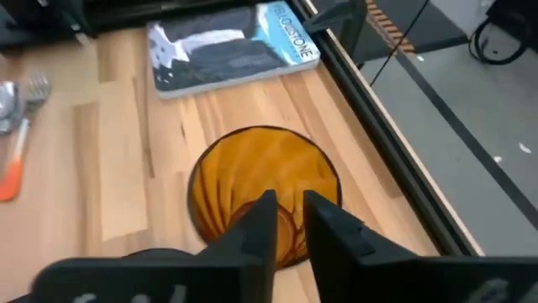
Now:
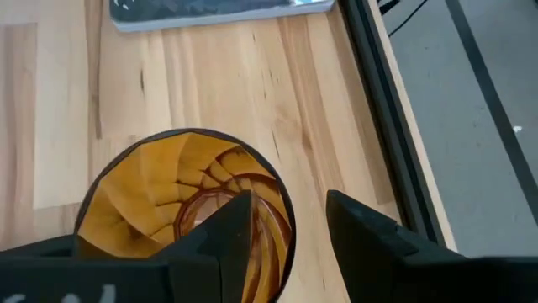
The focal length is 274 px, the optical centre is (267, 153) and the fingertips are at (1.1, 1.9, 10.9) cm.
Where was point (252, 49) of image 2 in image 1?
[264, 99]
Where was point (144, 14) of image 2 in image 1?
[180, 85]
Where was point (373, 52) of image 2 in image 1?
[359, 92]
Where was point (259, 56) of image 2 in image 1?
[271, 104]
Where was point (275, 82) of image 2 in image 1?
[287, 120]
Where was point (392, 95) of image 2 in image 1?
[381, 118]
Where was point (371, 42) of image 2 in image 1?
[356, 86]
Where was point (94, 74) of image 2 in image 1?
[145, 134]
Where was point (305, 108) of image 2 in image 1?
[314, 135]
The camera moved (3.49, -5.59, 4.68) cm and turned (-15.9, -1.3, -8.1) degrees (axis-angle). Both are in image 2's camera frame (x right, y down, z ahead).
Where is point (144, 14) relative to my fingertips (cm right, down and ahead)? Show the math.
Match in image 1: (180, 85)
Lens distortion: small
Without the rotation = (180, 85) rotated by (15.9, 1.3, 8.1) degrees = (194, -16)
Disparity in x = 194 − 144 = 50 px
Pixels from centre = 194 − 267 = -73 px
Depth = (focal length × move right − pixels from centre × move ahead) ÷ disparity = (274 × 3.49 − (-73) × 4.68) ÷ 50 = (956.26 − (-341.64)) ÷ 50 = 1297.9 ÷ 50 = 26.0 cm
Right of the camera ≈ -11.8 cm
Down from the camera ≈ -13.3 cm
Offset = (right, down, depth) − fingertips = (-11.8, -13.3, 26.0) − (1.1, 1.9, 10.9) = (-12.9, -15.2, 15.1) cm
Between the fingers? no
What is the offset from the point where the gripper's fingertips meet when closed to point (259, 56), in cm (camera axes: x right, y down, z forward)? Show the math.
Match in image 1: (271, 104)
Lens distortion: small
Without the rotation = (271, 104) rotated by (15.9, 1.3, 8.1) degrees = (291, 21)
Disparity in y = 21 − 56 = -35 px
Pixels from centre = 21 − 153 = -132 px
Depth = (focal length × move down − pixels from centre × move ahead) ÷ disparity = (274 × (-5.59) − (-132) × 4.68) ÷ (-35) = (-1531.66 − (-617.76)) ÷ (-35) = -913.9 ÷ (-35) = 26.1 cm
Right of the camera = (x − centre x) × depth ÷ focal length = (259 − 267) × 26.1 ÷ 274 = -0.8 cm
Down from the camera = (y − centre y) × depth ÷ focal length = (56 − 153) × 26.1 ÷ 274 = -9.2 cm
Offset = (right, down, depth) − fingertips = (-0.8, -9.2, 26.1) − (1.1, 1.9, 10.9) = (-1.9, -11.1, 15.2) cm
Between the fingers? no
